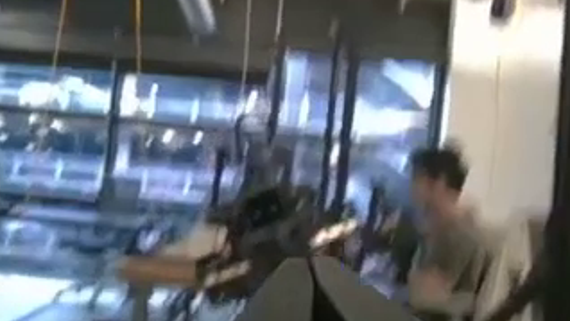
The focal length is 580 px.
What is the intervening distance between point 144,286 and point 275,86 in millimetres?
2816

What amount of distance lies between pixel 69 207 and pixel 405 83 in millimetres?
2824

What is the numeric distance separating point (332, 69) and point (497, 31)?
1.280 m

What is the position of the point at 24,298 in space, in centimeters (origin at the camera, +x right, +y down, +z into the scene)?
(-198.5, 105.1, 428.5)

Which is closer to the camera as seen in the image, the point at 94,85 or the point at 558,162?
the point at 558,162

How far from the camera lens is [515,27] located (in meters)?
4.526

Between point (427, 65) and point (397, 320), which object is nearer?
point (397, 320)

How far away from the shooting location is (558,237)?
0.743 metres

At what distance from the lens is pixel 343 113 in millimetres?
4583

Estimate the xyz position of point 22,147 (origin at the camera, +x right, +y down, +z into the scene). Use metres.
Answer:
(-2.080, -0.096, 4.508)

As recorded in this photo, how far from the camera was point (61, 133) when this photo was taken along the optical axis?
4527mm

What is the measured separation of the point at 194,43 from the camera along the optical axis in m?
4.624

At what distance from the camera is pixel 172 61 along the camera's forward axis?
4607mm

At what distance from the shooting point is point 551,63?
4501 millimetres

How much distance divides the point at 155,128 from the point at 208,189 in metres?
0.642

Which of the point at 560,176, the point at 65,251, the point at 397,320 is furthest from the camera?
the point at 65,251

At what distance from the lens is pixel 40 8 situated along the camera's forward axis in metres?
4.606
